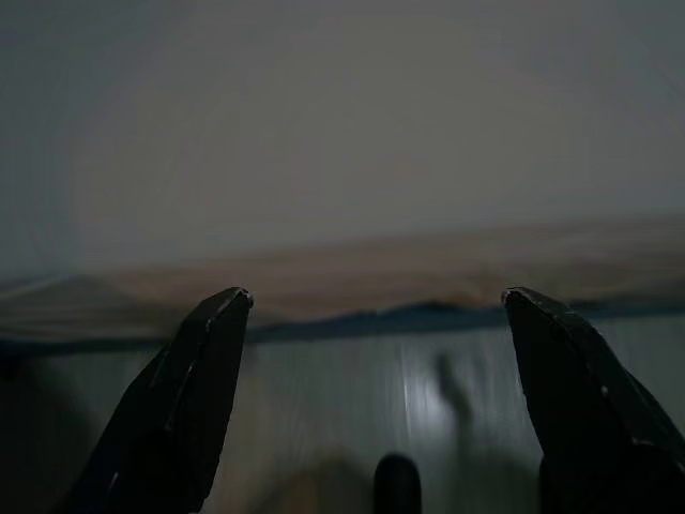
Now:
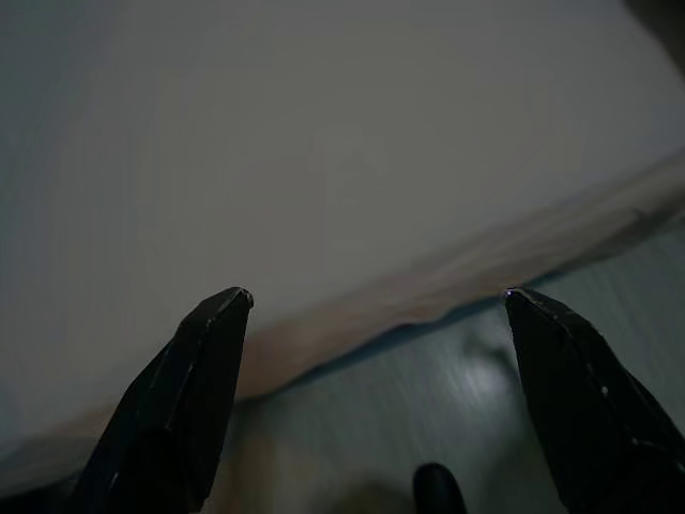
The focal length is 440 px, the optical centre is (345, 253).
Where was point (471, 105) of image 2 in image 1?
[626, 96]
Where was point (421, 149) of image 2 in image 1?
[566, 121]
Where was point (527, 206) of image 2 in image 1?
[655, 206]
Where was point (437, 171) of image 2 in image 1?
[576, 146]
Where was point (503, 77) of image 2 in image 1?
[665, 81]
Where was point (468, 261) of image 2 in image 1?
[578, 241]
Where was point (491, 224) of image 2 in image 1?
[616, 212]
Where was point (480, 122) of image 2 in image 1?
[630, 115]
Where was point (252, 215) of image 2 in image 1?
[385, 129]
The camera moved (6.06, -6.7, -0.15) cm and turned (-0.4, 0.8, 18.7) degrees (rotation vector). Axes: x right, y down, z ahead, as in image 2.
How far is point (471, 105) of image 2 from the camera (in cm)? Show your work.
In image 1: (626, 96)
Lens distortion: small
Without the rotation = (626, 96) rotated by (0.4, -0.8, -18.7) degrees = (553, 13)
Parallax in y = 13 − 105 = -92 px
Pixels from centre = 13 − 253 = -240 px
Depth = (focal length × move down − pixels from centre × move ahead) / parallax = (440 × (-6.7) − (-240) × (-0.15)) / (-92) = (-2948 − 36) / (-92) = -2984 / (-92) = 32.4 cm
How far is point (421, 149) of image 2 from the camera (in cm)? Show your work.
In image 1: (566, 121)
Lens distortion: small
Without the rotation = (566, 121) rotated by (0.4, -0.8, -18.7) degrees = (505, 56)
Parallax in y = 56 − 149 = -93 px
Pixels from centre = 56 − 253 = -197 px
Depth = (focal length × move down − pixels from centre × move ahead) / parallax = (440 × (-6.7) − (-197) × (-0.15)) / (-93) = (-2948 − 29.55) / (-93) = -2977.55 / (-93) = 32.0 cm
